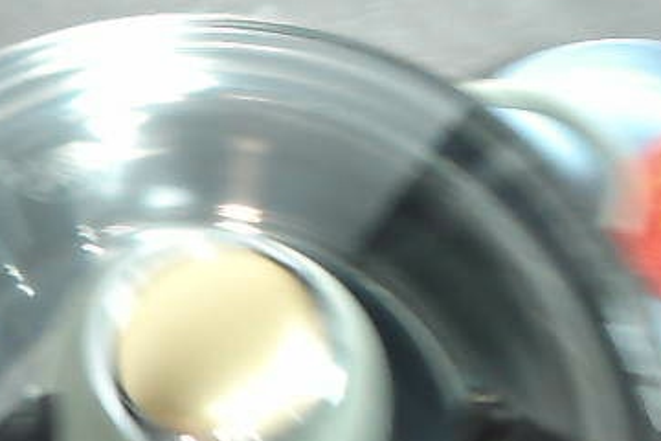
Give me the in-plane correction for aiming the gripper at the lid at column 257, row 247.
0.1 centimeters left, 1.5 centimeters up
